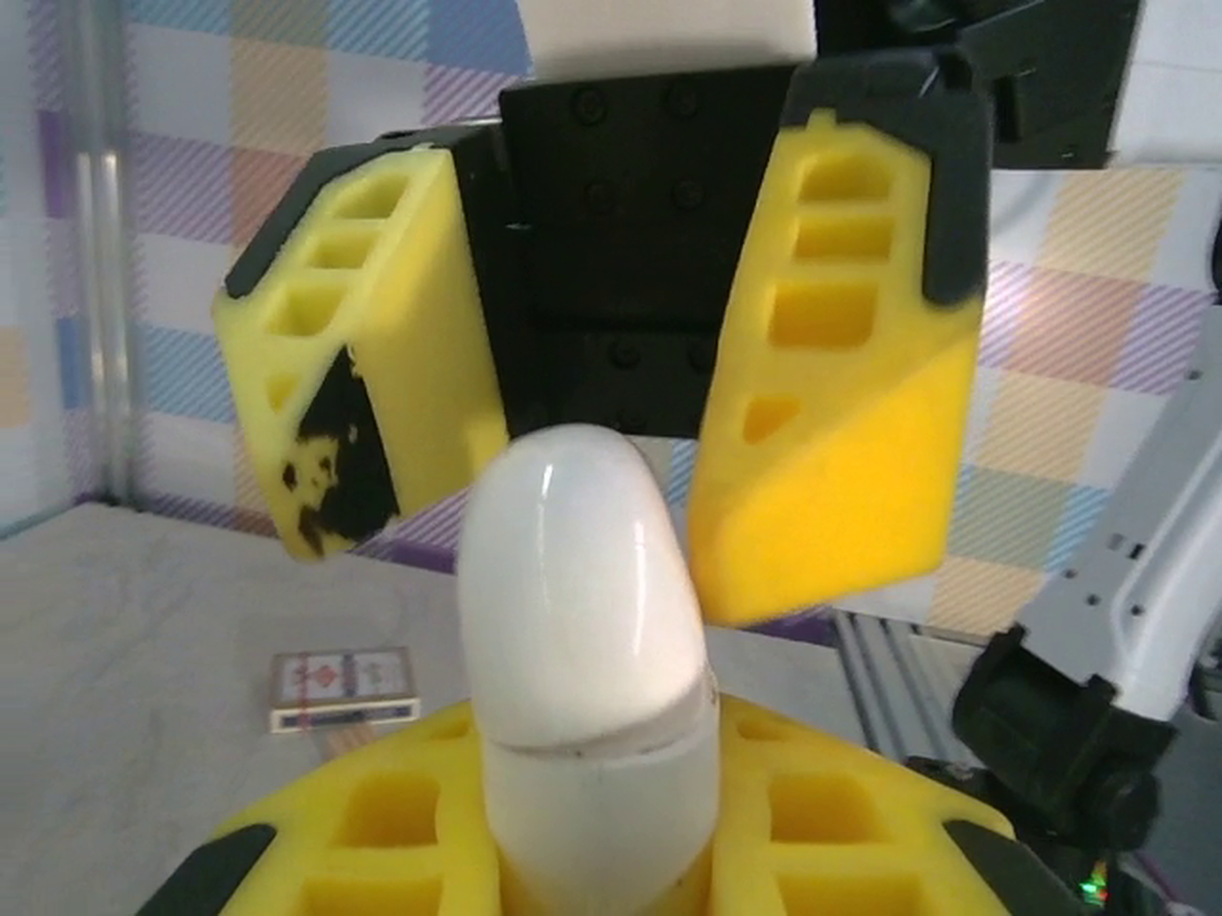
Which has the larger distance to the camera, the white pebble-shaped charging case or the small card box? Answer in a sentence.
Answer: It would be the small card box.
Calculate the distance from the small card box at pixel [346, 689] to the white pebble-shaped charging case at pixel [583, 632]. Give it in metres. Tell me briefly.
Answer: Approximately 0.470 meters.
